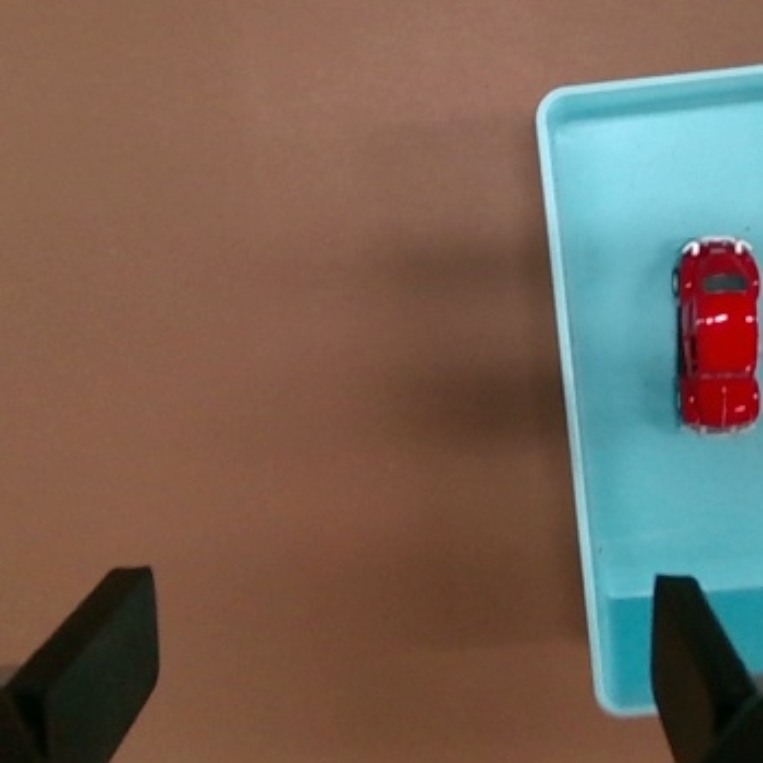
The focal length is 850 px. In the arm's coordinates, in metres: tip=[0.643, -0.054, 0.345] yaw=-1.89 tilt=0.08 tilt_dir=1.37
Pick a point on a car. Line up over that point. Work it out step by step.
Car: at (716, 280)
Where the gripper would land: (486, 317)
Offset right in the picture ≈ 0.126 m
Offset up in the picture ≈ 0.026 m
Picture right, in the arm's axes = (cos(yaw), sin(yaw)) = (cos(-1.89), sin(-1.89)) = (-0.314, -0.949)
Picture up, in the arm's axes = (-sin(yaw), cos(yaw)) = (0.949, -0.314)
Move = offset right × picture right + offset up × picture up = 0.126 × (-0.314, -0.949) + 0.026 × (0.949, -0.314) = (-0.015, -0.128) m
Target = tip + move = (0.643, -0.054) + (-0.015, -0.128) = (0.628, -0.182) m
Length of the move = √((-0.015)² + (-0.128)²) = 0.129 m
Already lined up (within 0.02 m)? 0.129 ≥ 0.02, so no
